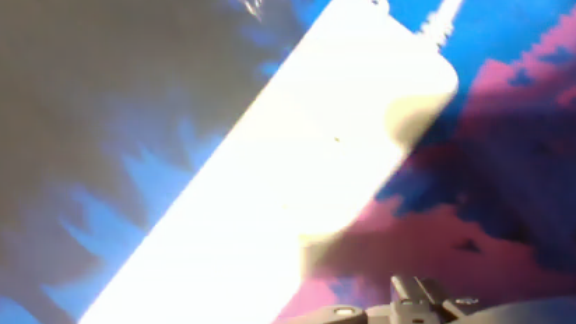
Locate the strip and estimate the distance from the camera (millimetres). x=287, y=183, 333 mm
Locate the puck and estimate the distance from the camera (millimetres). The camera can't see the puck from here.
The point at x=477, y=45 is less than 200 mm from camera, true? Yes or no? No
